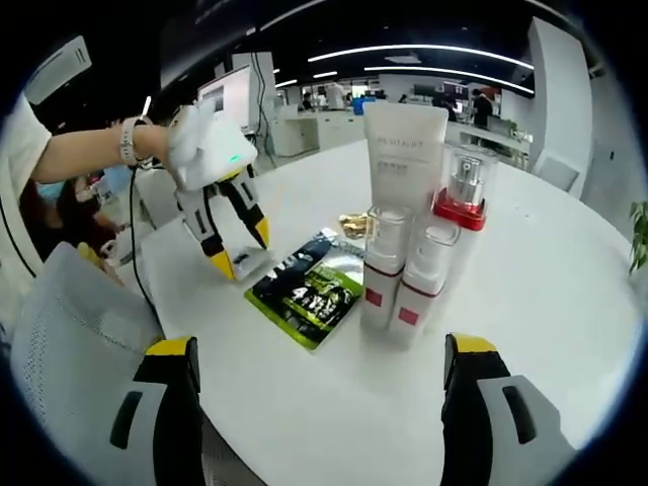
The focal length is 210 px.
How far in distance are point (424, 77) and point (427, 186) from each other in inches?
203.92

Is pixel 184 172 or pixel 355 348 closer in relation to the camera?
pixel 184 172

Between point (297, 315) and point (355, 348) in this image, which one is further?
point (297, 315)

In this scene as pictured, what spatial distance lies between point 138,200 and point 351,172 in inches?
81.17

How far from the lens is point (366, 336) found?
0.188m

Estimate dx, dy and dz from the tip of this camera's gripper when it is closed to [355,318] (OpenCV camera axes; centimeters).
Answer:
(2.4, 2.0, 7.9)

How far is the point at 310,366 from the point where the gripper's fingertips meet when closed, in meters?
0.071

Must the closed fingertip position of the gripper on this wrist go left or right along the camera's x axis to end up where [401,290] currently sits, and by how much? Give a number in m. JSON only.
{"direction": "right", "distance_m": 0.045}

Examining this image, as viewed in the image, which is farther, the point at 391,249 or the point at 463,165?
the point at 391,249

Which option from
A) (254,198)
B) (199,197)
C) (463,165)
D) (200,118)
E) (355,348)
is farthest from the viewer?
(254,198)

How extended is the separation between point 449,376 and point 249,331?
0.623 ft

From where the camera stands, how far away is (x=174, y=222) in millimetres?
442

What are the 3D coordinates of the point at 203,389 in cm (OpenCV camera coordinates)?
(-11.3, 13.9, 14.7)

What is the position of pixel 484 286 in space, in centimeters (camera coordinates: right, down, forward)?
(20.6, 5.3, 20.9)

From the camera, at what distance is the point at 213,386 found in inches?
5.96

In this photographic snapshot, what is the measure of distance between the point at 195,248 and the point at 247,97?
50.1cm

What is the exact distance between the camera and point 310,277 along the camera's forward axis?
10.00 inches

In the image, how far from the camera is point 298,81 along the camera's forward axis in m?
4.277

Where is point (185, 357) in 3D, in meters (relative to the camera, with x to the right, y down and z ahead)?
(-0.061, 0.052, 0.073)

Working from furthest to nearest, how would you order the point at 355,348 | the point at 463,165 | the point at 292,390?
the point at 355,348
the point at 292,390
the point at 463,165

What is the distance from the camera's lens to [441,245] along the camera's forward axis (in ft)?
0.349

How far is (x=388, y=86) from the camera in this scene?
12.373ft

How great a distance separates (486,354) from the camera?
2.61 inches

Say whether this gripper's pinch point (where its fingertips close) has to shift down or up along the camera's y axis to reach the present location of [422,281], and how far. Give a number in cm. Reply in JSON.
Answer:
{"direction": "up", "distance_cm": 3.2}

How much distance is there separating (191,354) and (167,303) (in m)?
0.221

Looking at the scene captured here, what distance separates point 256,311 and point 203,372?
9.3cm

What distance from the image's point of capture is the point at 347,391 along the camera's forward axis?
14.7 cm
